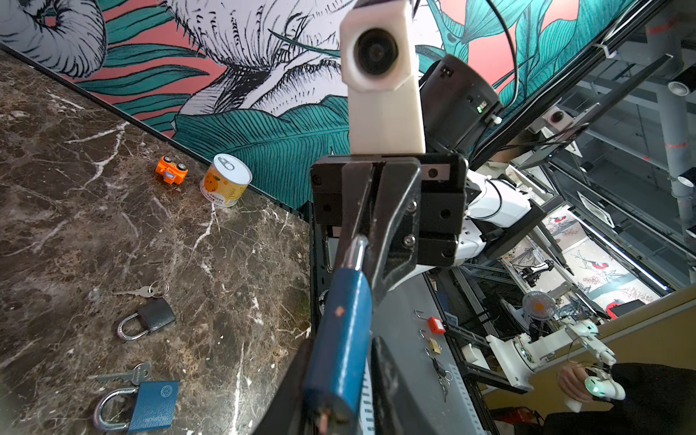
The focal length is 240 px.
Operator: In a 1x2 grid whose cells are indexed by increasing x, which cell contains the lock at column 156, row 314, column 1 or column 0?
Robot: column 0
Operator: Want the orange toy car closer to the image centre? Push it from which side, right or left?
Robot: left
Operator: If the camera had to face away from the orange toy car, which way would it rotate, right or left?
Robot: right
